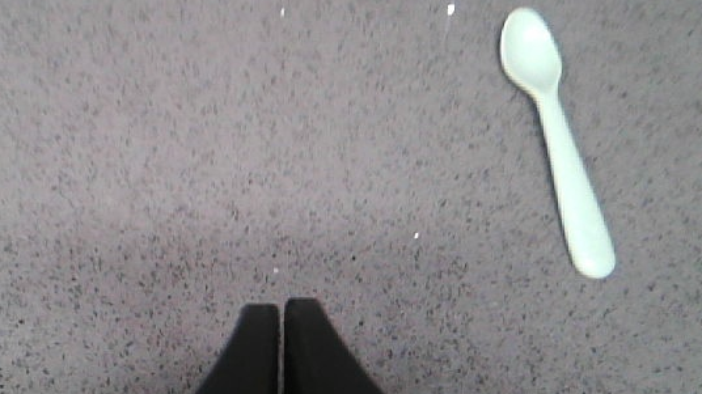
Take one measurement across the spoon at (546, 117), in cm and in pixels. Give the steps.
Actual span ≈ 15.8 cm
Edge pixels: (516, 10), (593, 278)
Span in the image = √((593 - 516)² + (278 - 10)²) = 279 px
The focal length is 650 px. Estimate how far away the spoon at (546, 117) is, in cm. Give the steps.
Depth = focal length × actual span / span in the image = 650 × 15.8 / 279 = 36.8 cm
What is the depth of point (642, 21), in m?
0.399
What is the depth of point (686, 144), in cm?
36.9
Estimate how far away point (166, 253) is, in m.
0.336
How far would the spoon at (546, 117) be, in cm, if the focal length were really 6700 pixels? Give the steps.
Depth = focal length × actual span / span in the image = 6700 × 15.8 / 279 = 379.4 cm
